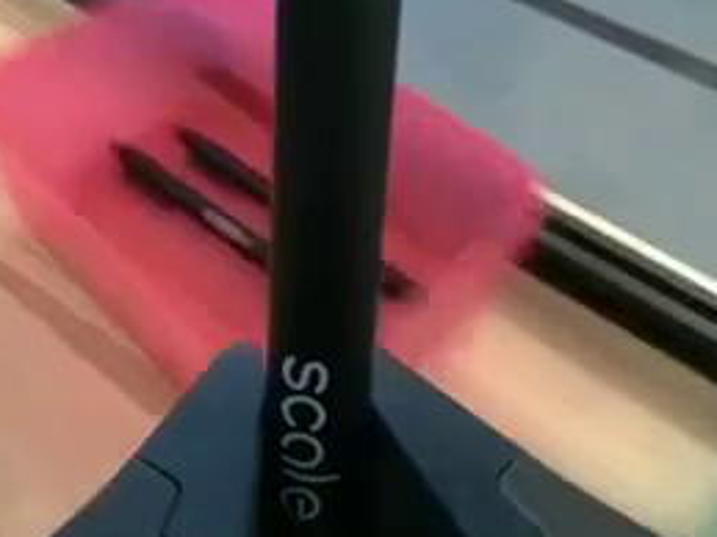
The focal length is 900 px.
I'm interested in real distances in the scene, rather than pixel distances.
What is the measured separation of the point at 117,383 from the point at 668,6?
188.4cm

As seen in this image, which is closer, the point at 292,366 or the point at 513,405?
the point at 292,366

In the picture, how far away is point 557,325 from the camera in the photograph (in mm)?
354

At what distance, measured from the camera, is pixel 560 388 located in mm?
337

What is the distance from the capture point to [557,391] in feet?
1.103

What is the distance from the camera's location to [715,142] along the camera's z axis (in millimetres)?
1718

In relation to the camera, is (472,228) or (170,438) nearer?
(170,438)

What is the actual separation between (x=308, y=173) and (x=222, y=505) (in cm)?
2.9

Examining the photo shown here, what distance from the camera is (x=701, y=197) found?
162.3 centimetres

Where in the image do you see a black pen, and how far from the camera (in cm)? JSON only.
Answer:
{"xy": [339, 62], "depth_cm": 7.5}

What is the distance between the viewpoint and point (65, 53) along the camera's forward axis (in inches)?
13.38

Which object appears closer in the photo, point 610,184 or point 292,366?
point 292,366

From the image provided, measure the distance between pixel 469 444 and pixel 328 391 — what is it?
13 millimetres

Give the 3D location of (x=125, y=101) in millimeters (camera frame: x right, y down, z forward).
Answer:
(-101, -73, 378)

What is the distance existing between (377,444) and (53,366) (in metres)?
0.263

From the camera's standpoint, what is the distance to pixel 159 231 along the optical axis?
36.4cm

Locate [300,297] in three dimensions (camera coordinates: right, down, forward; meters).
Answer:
(-0.006, 0.003, 0.082)

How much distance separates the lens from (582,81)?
70.52 inches
